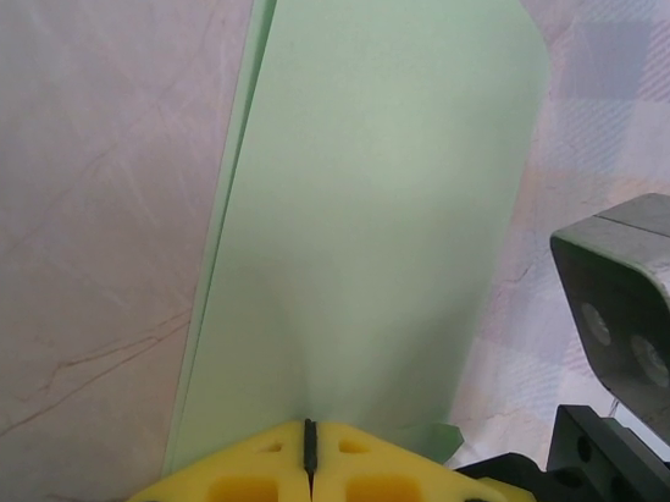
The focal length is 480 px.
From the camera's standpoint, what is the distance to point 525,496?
11.1 cm

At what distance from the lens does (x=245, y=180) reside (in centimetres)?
6.8

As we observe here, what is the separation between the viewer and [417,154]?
10.2 centimetres

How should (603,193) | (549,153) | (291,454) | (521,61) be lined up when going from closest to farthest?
1. (291,454)
2. (521,61)
3. (549,153)
4. (603,193)

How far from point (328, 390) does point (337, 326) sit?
0.55 inches

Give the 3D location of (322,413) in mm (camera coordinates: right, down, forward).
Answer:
(-3, 33, 97)

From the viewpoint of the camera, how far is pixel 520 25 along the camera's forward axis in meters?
0.125

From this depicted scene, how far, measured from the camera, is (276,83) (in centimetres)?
6.8

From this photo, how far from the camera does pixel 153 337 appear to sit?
6.1 cm

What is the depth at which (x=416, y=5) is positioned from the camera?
89mm

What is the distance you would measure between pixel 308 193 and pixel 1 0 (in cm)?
4.7

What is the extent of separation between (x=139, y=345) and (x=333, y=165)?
42 millimetres

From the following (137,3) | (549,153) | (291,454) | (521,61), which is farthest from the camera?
(549,153)

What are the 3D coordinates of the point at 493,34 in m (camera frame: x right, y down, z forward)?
(0.037, -0.050, 0.115)

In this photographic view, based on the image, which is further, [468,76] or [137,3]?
[468,76]

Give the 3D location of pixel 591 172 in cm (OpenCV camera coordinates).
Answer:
(11.3, -3.5, 21.9)

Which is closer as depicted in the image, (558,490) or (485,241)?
(558,490)

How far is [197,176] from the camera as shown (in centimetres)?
6.1

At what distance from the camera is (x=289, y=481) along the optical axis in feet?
0.217

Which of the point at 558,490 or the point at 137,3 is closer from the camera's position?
the point at 137,3

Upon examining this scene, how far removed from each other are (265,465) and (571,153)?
169 millimetres

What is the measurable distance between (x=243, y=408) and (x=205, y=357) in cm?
1.4

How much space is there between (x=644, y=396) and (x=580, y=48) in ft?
0.386
